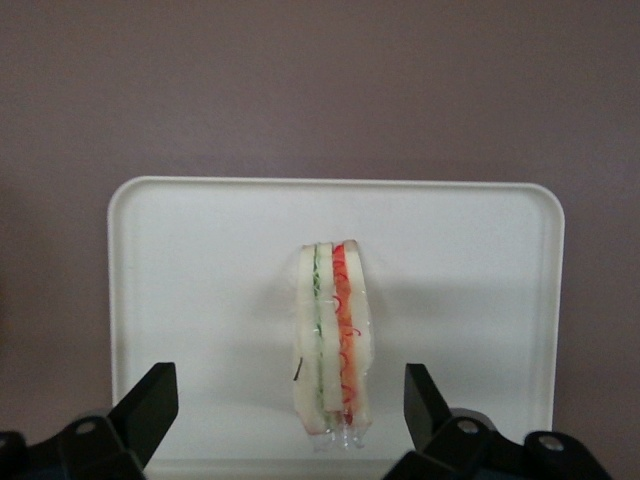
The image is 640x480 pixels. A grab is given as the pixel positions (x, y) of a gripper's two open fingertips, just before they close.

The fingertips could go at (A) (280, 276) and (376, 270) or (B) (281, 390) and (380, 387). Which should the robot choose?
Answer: B

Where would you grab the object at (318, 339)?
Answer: [[282, 338], [383, 339]]

